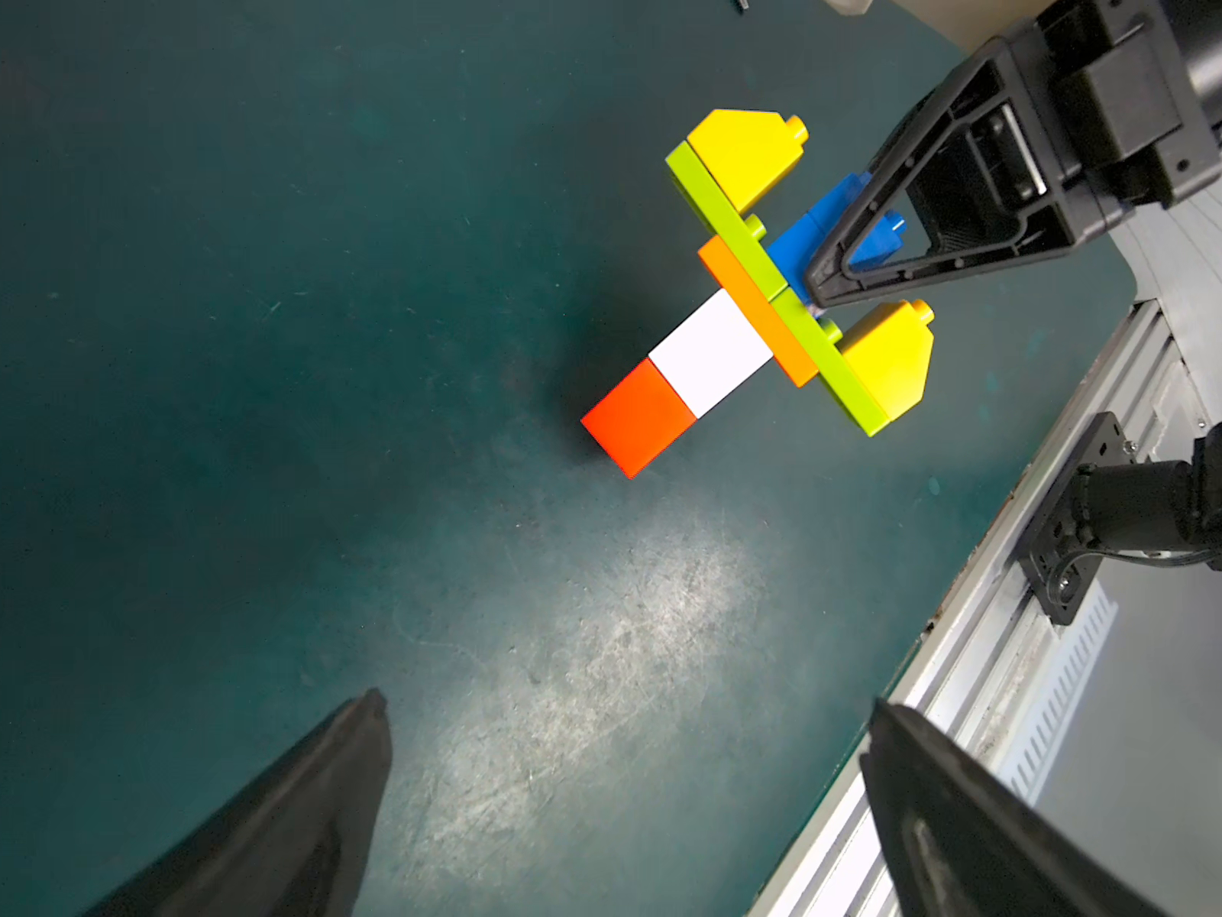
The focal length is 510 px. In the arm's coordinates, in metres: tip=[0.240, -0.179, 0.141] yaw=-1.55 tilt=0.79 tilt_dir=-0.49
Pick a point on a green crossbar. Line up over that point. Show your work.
Green crossbar: pixel (725, 215)
Spot straight below the gripper: (490, 638)
Gap right in the image ≈ 0.057 m
Gap up in the image ≈ 0.141 m
Image right, in the arm's axes = (cos(yaw), sin(yaw)) = (cos(-1.55), sin(-1.55)) = (0.021, -1.000)
Image up, in the arm's axes = (-sin(yaw), cos(yaw)) = (1.000, 0.021)
Move = gap right · image right + gap up · image up = 0.057 · (0.021, -1.000) + 0.141 · (1.000, 0.021) = (0.142, -0.054) m
Goal = tip + move = (0.240, -0.179) + (0.142, -0.054) = (0.382, -0.233) m
Length of the move = √(0.142² + (-0.054)²) = 0.152 m
Lined up already (within 0.02 m)? 0.152 ≥ 0.02, so no
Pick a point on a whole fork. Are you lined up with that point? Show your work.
Whole fork: pixel (714, 349)
Spot straight below the gripper: (490, 638)
Gap right in the image ≈ 0.068 m
Gap up in the image ≈ 0.105 m
Image right, in the arm's axes = (cos(yaw), sin(yaw)) = (cos(-1.55), sin(-1.55)) = (0.021, -1.000)
Image up, in the arm's axes = (-sin(yaw), cos(yaw)) = (1.000, 0.021)
Move = gap right · image right + gap up · image up = 0.068 · (0.021, -1.000) + 0.105 · (1.000, 0.021) = (0.106, -0.066) m
Goal = tip + move = (0.240, -0.179) + (0.106, -0.066) = (0.346, -0.245) m
Length of the move = √(0.106² + (-0.066)²) = 0.125 m
Lined up (within 0.02 m)? 0.125 ≥ 0.02, so no
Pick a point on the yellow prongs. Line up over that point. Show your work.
Yellow prongs: pixel (748, 155)
Spot straight below the gripper: (490, 638)
Gap right in the image ≈ 0.061 m
Gap up in the image ≈ 0.159 m
Image right, in the arm's axes = (cos(yaw), sin(yaw)) = (cos(-1.55), sin(-1.55)) = (0.021, -1.000)
Image up, in the arm's axes = (-sin(yaw), cos(yaw)) = (1.000, 0.021)
Move = gap right · image right + gap up · image up = 0.061 · (0.021, -1.000) + 0.159 · (1.000, 0.021) = (0.160, -0.058) m
Goal = tip + move = (0.240, -0.179) + (0.160, -0.058) = (0.400, -0.237) m
Length of the move = √(0.160² + (-0.058)²) = 0.170 m
Lined up already (within 0.02 m)? 0.170 ≥ 0.02, so no
